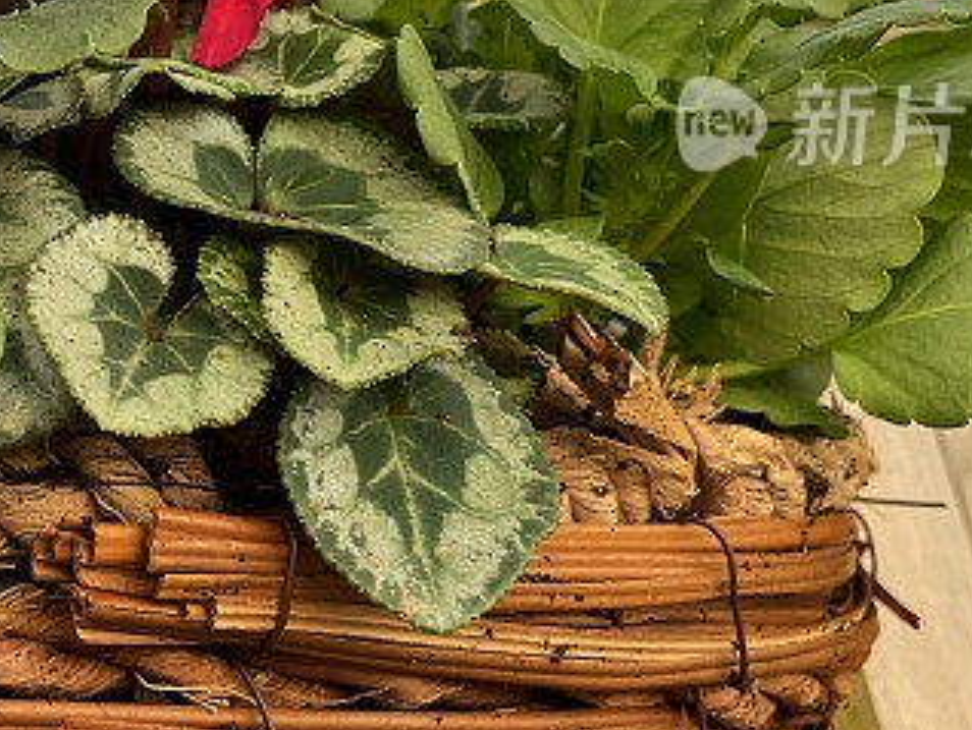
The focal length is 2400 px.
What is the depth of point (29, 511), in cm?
24.8
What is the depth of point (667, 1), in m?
0.297
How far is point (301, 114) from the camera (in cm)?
28.2
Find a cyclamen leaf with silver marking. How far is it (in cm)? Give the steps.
Pixel: (301, 181)
Opposite edges: (117, 132), (487, 233)
Apparent size = √((487 − 117)² + (233 − 132)²) = 384 px
Physical size ≈ 4.3 cm
Distance from the camera = focal length × physical size ÷ apparent size = 2400 × 4.3 ÷ 384 = 26.9 cm
